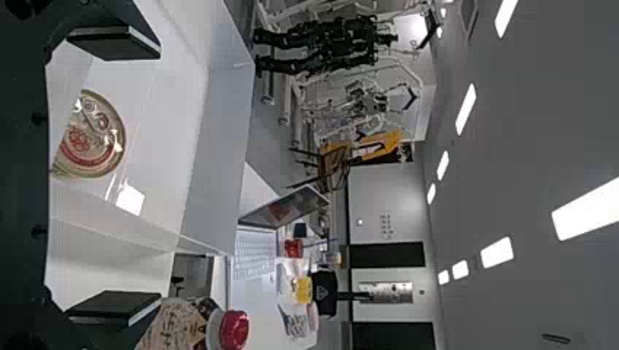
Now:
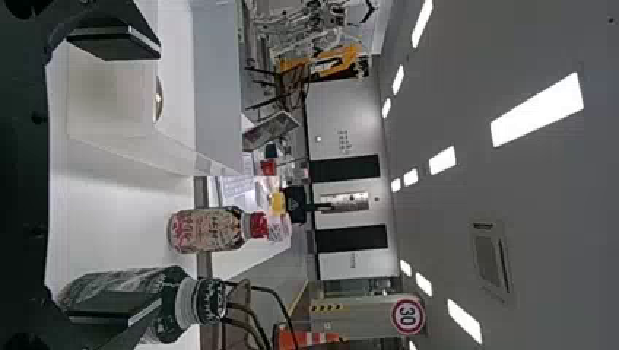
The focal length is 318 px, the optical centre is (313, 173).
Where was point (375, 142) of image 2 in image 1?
[420, 228]
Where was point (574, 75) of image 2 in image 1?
out of view
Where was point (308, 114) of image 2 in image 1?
[350, 196]
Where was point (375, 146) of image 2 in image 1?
[420, 233]
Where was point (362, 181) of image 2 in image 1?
[406, 270]
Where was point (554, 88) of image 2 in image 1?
out of view
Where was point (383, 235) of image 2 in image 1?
[429, 334]
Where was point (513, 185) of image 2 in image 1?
[592, 290]
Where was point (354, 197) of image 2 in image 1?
[396, 287]
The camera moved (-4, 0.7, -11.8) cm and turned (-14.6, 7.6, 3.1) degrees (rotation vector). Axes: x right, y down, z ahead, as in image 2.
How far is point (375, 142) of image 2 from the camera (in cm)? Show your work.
Same point in image 1: (420, 228)
Lens distortion: small
With the camera's turn undone = (420, 228) rotated by (14.6, -7.6, -3.1) degrees = (374, 141)
Disparity in x = 374 − 375 = -1 px, too small to triangulate
Depth by eye ≈ 775.8 cm
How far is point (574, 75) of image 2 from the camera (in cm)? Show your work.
Same point in image 1: out of view, so can't triangulate
Depth by eye ≈ 210.2 cm
